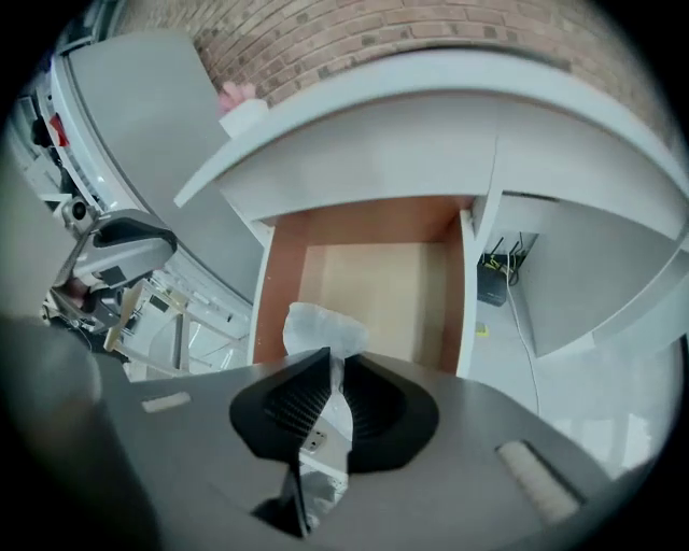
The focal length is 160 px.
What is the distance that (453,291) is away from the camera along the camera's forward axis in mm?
184

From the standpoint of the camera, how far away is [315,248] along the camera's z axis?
0.343m

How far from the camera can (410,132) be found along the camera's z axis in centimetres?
9.1

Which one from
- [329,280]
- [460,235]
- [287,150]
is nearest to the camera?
[287,150]

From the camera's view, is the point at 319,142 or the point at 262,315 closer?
the point at 319,142

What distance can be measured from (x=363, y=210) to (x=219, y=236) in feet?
1.967

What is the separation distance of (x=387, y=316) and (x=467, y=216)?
18.4 cm

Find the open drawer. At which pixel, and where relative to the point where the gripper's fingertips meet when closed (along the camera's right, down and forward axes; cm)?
[388, 285], offset (8.3, -2.8, 15.9)

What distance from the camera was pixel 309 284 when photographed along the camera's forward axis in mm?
331

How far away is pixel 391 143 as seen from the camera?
10.2 cm

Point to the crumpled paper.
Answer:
[314, 326]

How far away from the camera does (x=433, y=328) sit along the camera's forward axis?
22.0 centimetres

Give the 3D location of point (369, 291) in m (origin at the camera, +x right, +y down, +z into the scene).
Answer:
(0.047, 0.036, 0.277)

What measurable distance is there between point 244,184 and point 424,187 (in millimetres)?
198

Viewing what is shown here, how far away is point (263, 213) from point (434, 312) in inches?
11.46

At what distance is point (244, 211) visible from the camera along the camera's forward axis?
0.213 m

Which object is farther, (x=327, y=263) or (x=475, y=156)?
(x=327, y=263)

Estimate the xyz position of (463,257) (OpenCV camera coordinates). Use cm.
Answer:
(12.9, -1.4, 15.0)

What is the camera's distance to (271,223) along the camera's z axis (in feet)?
0.849
